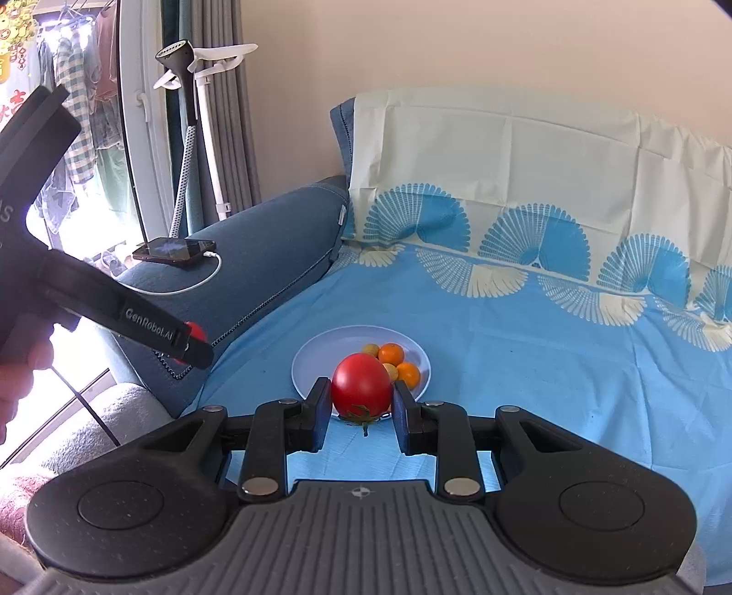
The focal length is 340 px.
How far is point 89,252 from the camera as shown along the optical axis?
174.7cm

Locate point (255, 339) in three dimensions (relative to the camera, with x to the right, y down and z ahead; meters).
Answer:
(-0.180, 0.055, 0.555)

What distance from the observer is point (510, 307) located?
60.9cm

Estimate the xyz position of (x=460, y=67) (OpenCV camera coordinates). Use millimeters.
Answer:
(248, -604, 684)

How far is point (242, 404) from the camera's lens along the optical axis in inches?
17.23

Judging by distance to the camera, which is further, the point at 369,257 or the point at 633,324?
the point at 369,257

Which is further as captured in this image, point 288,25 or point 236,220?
point 288,25

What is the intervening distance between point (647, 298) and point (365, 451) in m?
0.679

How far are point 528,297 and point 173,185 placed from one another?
105.2 cm

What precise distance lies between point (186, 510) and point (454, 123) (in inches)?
31.72

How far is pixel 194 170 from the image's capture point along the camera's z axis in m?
0.869

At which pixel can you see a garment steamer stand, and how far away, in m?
(192, 137), 0.764 m

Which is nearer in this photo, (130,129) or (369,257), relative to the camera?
(369,257)

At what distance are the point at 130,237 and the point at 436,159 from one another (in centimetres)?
224.5

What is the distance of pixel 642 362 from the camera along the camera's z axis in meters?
0.438

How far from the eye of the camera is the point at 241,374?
48.9 cm

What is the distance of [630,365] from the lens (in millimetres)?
439

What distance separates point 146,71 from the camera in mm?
774
